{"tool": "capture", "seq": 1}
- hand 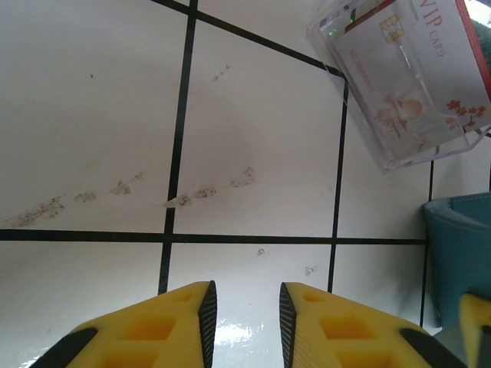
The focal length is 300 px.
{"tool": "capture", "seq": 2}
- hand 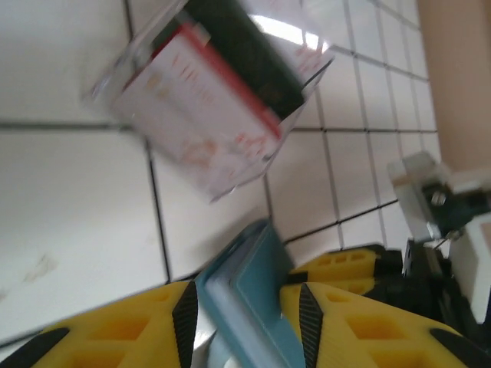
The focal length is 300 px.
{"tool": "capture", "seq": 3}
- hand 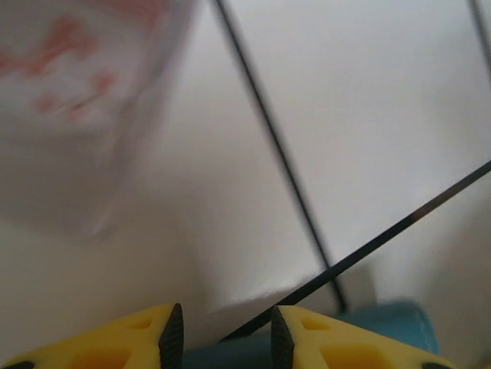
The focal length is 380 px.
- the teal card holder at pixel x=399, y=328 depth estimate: 11.2cm.
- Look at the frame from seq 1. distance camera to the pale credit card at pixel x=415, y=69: 16.1cm.
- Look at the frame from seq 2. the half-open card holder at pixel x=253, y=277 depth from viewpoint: 19.6cm.
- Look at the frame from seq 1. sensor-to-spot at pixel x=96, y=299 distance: 11.6cm.
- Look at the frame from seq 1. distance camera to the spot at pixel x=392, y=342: 5.8cm.
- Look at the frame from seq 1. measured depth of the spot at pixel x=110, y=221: 11.8cm.
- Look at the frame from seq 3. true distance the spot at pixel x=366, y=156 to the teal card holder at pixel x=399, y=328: 5.5cm.
